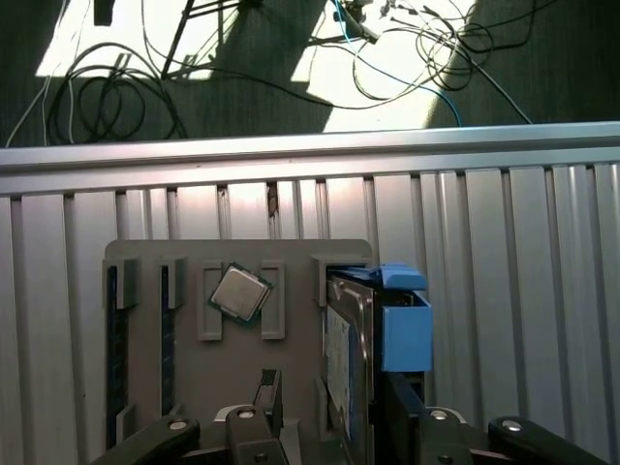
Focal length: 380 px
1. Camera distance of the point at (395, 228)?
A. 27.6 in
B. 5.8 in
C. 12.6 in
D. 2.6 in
C
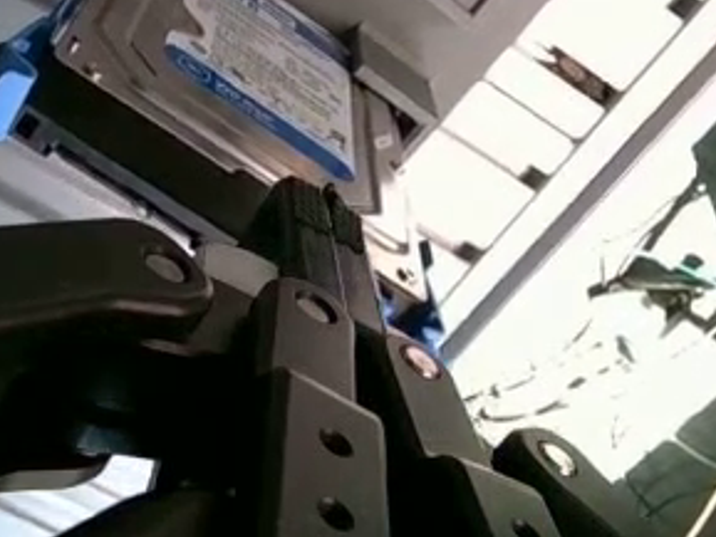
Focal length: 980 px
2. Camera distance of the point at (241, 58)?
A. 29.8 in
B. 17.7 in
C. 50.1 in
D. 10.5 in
D
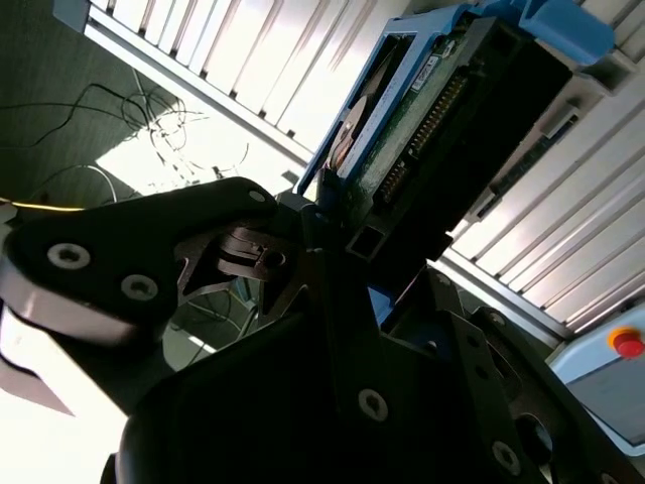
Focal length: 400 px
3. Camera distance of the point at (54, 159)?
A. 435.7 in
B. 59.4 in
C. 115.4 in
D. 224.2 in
B
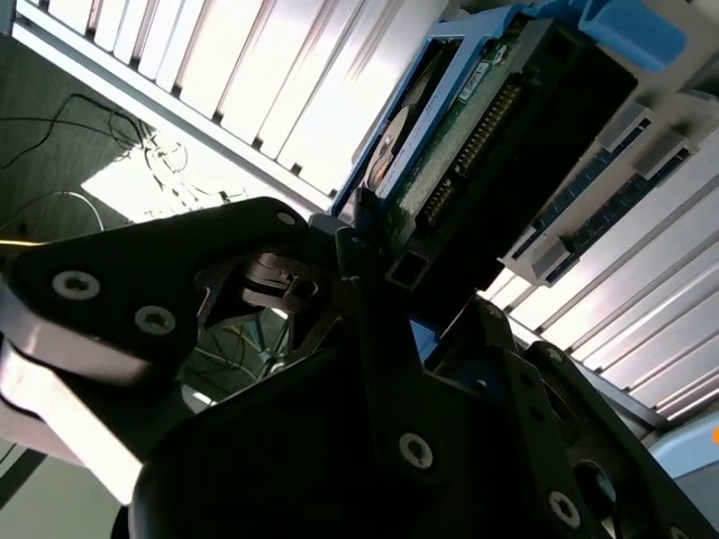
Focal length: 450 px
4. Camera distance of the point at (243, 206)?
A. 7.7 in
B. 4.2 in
B
